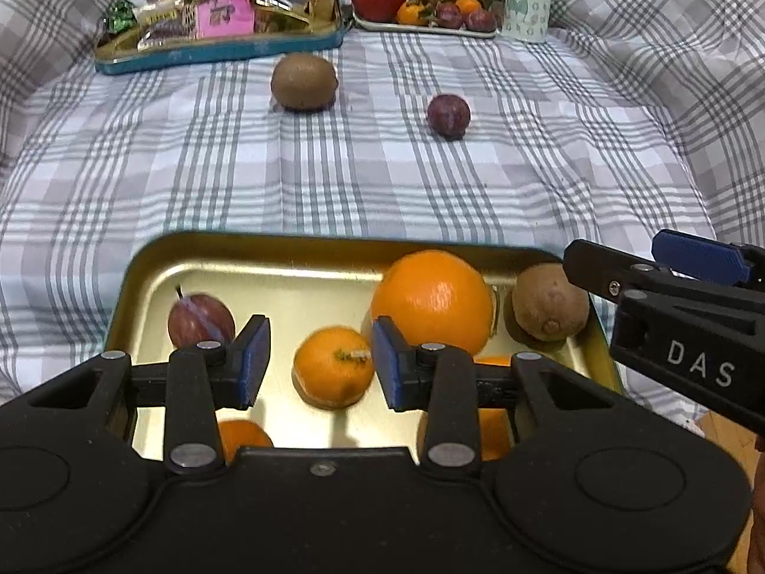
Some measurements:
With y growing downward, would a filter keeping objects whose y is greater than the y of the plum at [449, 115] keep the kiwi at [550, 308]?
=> yes
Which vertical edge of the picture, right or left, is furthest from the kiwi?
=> left
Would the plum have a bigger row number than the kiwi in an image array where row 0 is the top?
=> no
